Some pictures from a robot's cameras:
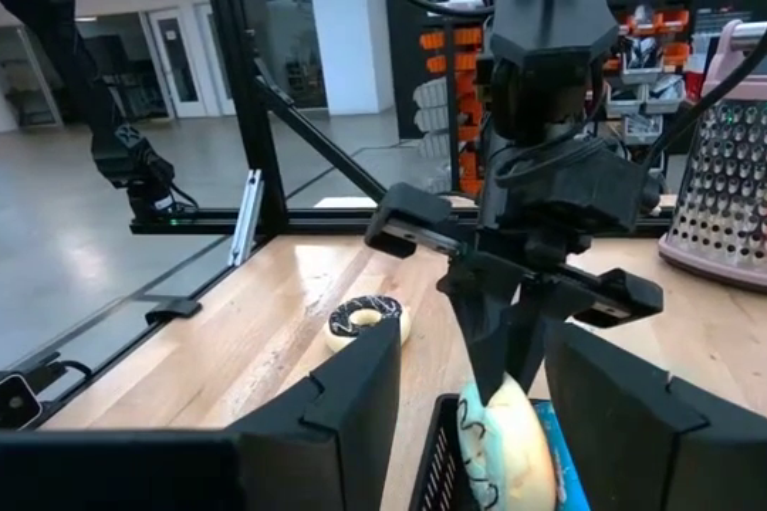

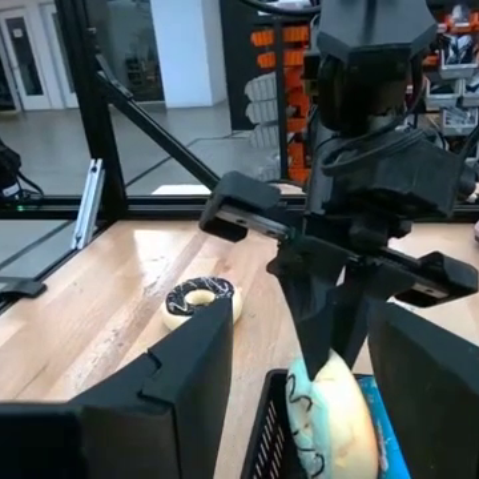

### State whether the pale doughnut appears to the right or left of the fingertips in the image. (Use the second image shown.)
right

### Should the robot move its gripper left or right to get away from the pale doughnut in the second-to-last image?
left

